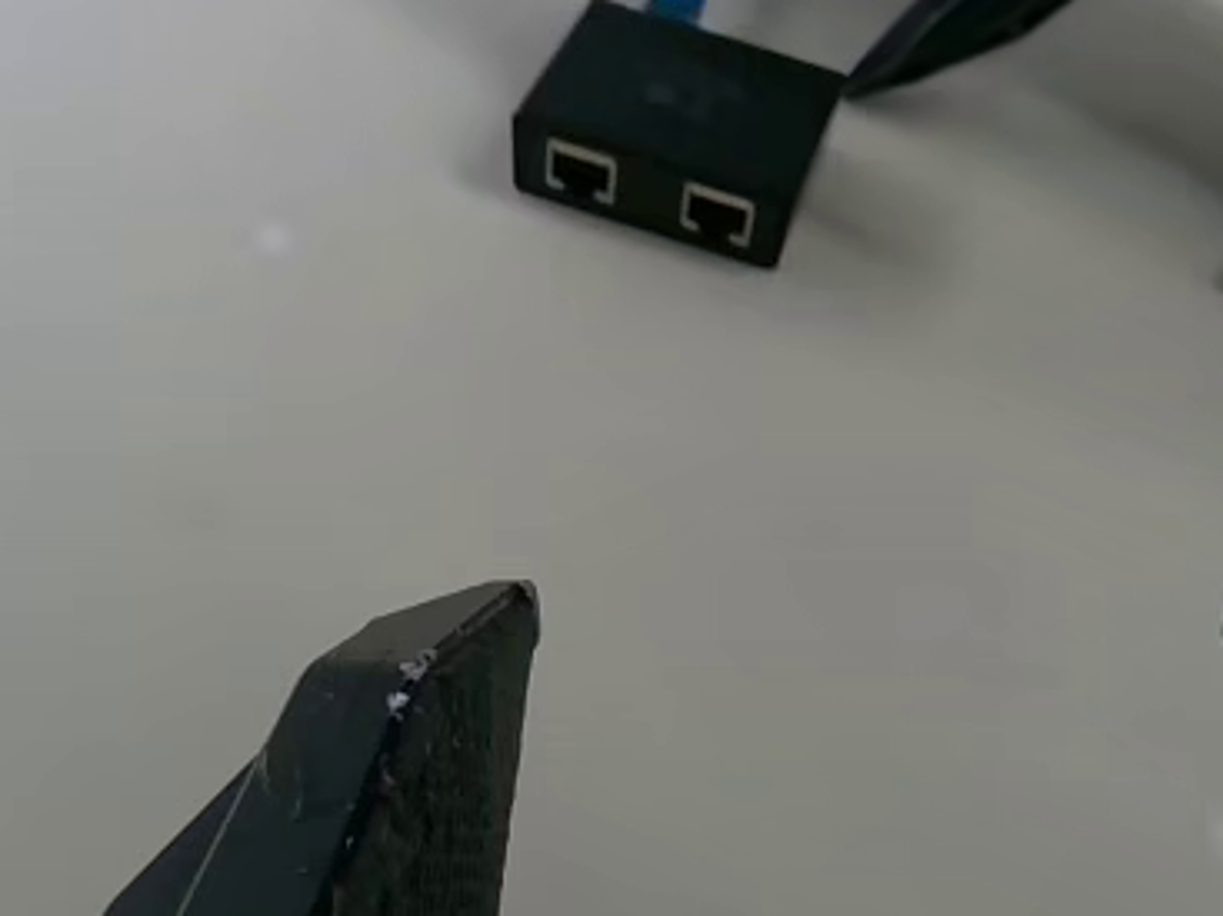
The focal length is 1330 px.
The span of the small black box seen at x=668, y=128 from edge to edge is 52 mm.
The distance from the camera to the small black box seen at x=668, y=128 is 243 mm.
